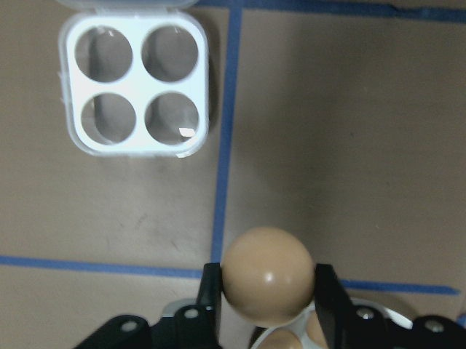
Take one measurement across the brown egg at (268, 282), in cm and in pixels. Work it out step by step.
Physical span ~ 4.1 cm
Edges: (268, 227), (268, 326)
Span in pixels = 326 - 227 = 99 px
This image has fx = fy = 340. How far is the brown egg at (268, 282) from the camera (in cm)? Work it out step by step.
Distance = focal length * physical span / span in pixels = 340 * 4.1 / 99 = 14.1 cm
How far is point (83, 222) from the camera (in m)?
0.300
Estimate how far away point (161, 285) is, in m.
0.314
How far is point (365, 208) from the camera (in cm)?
28.9
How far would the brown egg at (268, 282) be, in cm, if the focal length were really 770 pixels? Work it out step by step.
Distance = focal length * physical span / span in pixels = 770 * 4.1 / 99 = 31.9 cm
